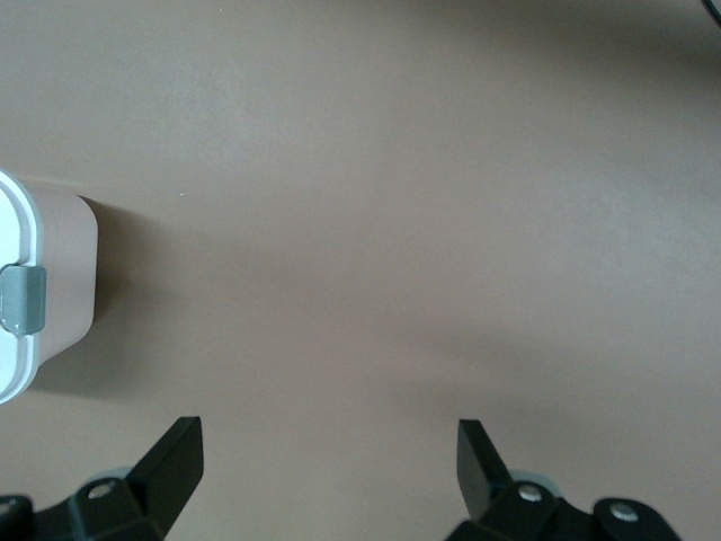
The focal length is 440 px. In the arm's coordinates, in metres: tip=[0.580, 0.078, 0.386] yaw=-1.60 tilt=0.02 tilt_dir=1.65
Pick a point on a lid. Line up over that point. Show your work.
Lid: at (24, 278)
Where the gripper would land: (358, 283)
Gap right in the picture ≈ -0.300 m
Gap up in the picture ≈ 0.029 m
Picture right, in the arm's axes = (cos(yaw), sin(yaw)) = (cos(-1.60), sin(-1.60)) = (-0.029, -1.000)
Picture up, in the arm's axes = (-sin(yaw), cos(yaw)) = (1.000, -0.029)
Move = gap right · picture right + gap up · picture up = -0.300 · (-0.029, -1.000) + 0.029 · (1.000, -0.029) = (0.038, 0.299) m
Target = tip + move = (0.580, 0.078) + (0.038, 0.299) = (0.618, 0.377) m
Distance to move = √(0.038² + 0.299²) = 0.301 m
Lined up before moving (within 0.02 m)? 0.301 ≥ 0.02, so no
